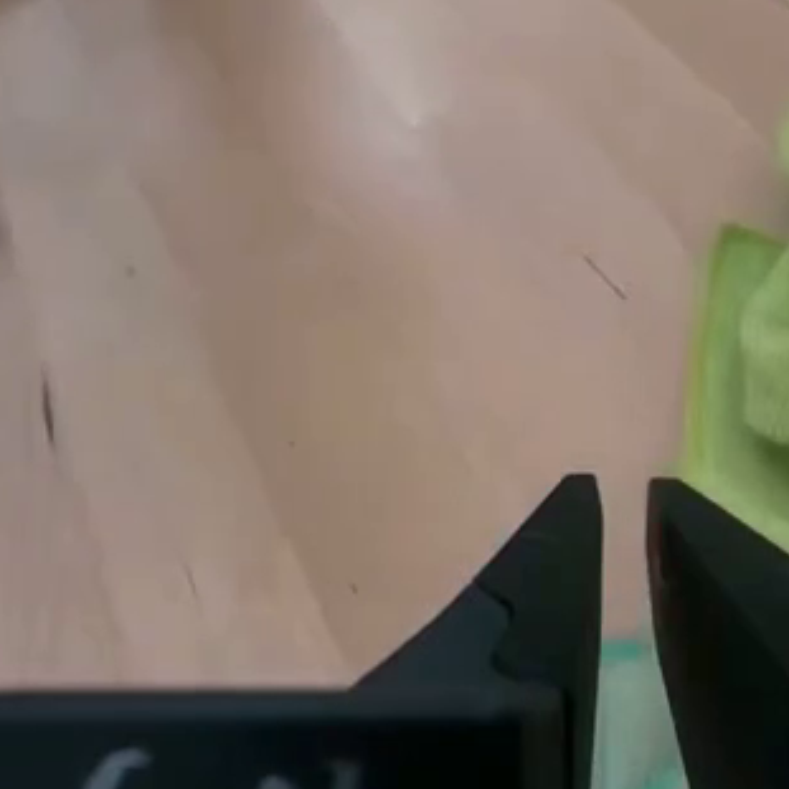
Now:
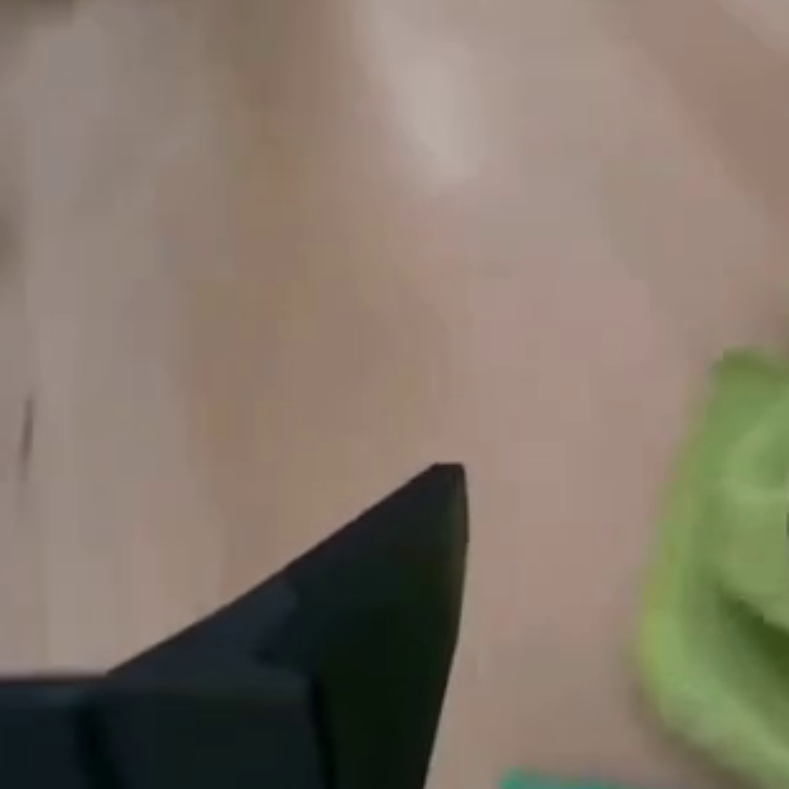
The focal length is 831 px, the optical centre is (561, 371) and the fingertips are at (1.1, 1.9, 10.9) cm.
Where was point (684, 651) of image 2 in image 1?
[726, 489]
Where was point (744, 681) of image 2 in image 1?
out of view
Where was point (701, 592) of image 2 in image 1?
[735, 438]
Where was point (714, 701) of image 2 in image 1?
[766, 528]
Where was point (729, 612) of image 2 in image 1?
[766, 452]
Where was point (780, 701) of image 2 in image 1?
out of view
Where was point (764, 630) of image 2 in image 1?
out of view
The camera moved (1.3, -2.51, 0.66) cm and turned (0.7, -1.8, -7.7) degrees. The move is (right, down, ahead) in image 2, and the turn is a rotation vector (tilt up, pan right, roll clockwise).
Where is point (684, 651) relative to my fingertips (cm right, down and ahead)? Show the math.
Same point in image 1: (726, 489)
Lens distortion: small
With the camera's turn undone = (726, 489) rotated by (-0.7, 1.8, 7.7) degrees = (735, 523)
Shift in y = 523 - 651 = -128 px
Pixels from centre = 523 - 371 = 152 px
Depth = (focal length * move down - pixels from centre * move ahead) / shift = (831 * (-2.51) - 152 * 0.66) / (-128) = (-2085.81 - 100.32) / (-128) = -2186.13 / (-128) = 17.1 cm
Right of the camera = (x - centre x) * depth / focal length = (684 - 561) * 17.1 / 831 = 2.5 cm
Down from the camera = (y - centre y) * depth / focal length = (651 - 371) * 17.1 / 831 = 5.8 cm
Offset = (right, down, depth) - fingertips = (2.5, 5.8, 17.1) - (1.1, 1.9, 10.9) = (1.4, 3.9, 6.2) cm
Is that point where the fingertips would close? no
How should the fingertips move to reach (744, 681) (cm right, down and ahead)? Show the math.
Same point in image 1: out of view, so can't triangulate
Depth ≈ 17.2 cm
Right of the camera = (x - centre x) * depth / focal length = (744 - 561) * 17.2 / 831 = 3.8 cm
Down from the camera = (y - centre y) * depth / focal length = (681 - 371) * 17.2 / 831 = 6.4 cm
Offset = (right, down, depth) - fingertips = (3.8, 6.4, 17.2) - (1.1, 1.9, 10.9) = (2.7, 4.5, 6.3) cm
Is that point where the fingertips would close? no
